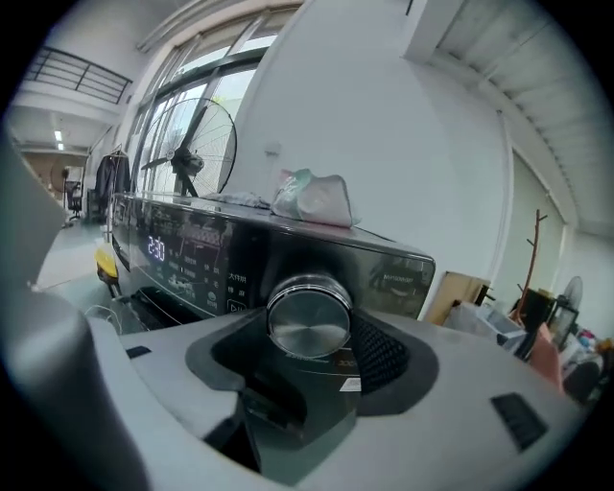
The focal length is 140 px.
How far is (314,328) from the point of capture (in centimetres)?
8.3

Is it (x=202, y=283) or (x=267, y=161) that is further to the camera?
(x=267, y=161)

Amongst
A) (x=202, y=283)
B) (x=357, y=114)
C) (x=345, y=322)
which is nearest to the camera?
(x=345, y=322)

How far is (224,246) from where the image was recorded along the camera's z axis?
9.9 centimetres

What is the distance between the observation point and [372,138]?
2.568 feet

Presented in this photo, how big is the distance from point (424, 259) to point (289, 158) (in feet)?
3.28

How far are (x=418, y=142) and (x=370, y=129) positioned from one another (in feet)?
1.15

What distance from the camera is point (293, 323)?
0.08 metres

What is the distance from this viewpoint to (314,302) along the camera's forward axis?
0.08 metres

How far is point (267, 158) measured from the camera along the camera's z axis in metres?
0.91

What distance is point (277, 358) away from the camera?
0.329 ft

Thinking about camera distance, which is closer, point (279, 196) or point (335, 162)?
point (279, 196)

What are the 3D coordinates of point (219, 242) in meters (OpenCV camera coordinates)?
(-0.067, 0.000, 0.099)

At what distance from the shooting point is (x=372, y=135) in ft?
2.56

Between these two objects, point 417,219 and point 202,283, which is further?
point 417,219

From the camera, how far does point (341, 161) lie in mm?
847

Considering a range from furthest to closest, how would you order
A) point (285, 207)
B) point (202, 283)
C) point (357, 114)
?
point (357, 114) > point (285, 207) > point (202, 283)

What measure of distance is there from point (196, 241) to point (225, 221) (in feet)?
0.11

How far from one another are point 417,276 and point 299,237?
0.339 feet

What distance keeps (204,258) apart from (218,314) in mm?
48

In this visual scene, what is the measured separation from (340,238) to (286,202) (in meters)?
0.16

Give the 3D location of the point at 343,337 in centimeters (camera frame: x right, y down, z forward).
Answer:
(2.3, 6.2, 8.3)

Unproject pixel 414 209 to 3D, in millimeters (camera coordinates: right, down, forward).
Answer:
(712, -217, 829)
